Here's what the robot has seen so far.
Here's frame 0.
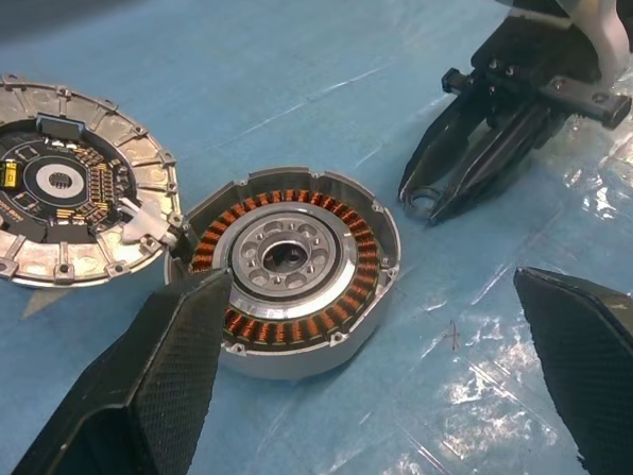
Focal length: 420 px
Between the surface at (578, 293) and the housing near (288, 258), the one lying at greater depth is the housing near (288, 258).
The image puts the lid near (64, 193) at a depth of 169 mm.
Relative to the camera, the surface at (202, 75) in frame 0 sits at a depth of 337 mm.
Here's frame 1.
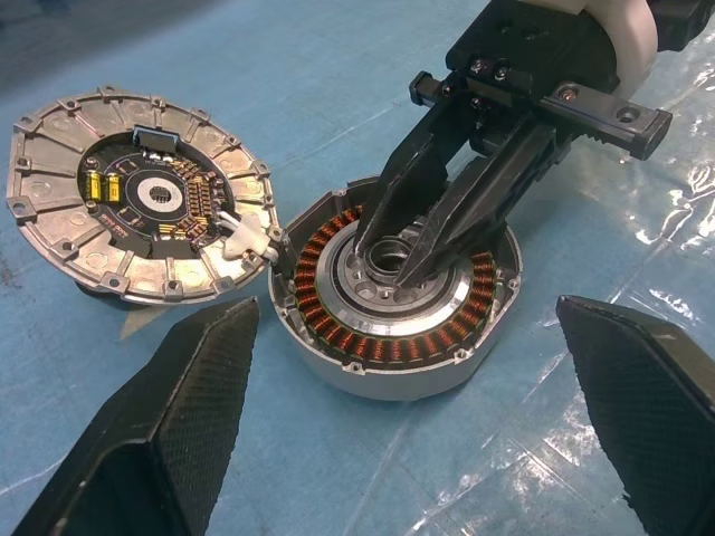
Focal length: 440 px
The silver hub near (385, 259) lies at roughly 170 mm from the camera.
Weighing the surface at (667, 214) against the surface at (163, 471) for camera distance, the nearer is the surface at (163, 471).
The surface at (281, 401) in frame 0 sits 168 mm from the camera.
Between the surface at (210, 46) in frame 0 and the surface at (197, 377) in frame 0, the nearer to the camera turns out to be the surface at (197, 377) in frame 0.
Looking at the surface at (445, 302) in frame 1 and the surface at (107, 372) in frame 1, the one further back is the surface at (107, 372) in frame 1.
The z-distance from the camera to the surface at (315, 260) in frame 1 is 179 mm.
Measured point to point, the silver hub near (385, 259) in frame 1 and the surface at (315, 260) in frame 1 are 29 mm apart.
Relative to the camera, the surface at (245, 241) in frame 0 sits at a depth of 176 mm.
